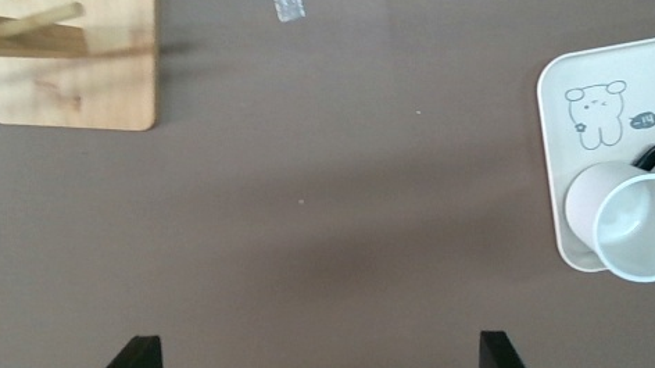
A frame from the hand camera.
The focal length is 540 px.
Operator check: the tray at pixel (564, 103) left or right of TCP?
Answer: right
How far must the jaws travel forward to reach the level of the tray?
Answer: 36.8 centimetres
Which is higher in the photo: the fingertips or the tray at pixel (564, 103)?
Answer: the tray at pixel (564, 103)
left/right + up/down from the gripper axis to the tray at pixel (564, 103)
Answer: right by 21.1 centimetres, up by 6.8 centimetres
